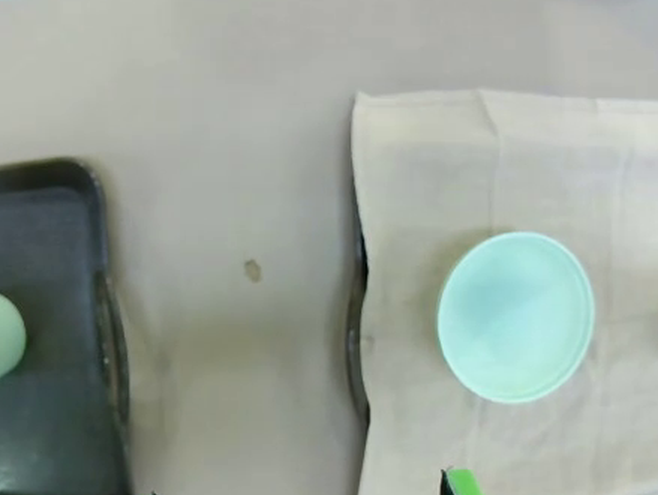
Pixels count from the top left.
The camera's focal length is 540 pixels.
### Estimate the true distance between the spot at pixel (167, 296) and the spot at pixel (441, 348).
About 19.3 centimeters.

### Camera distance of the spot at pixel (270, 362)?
About 38.4 centimeters.

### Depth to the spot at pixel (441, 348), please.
About 35.9 centimeters.

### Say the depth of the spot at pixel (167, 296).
About 36.9 centimeters.

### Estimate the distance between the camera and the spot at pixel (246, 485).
About 38.3 centimeters.

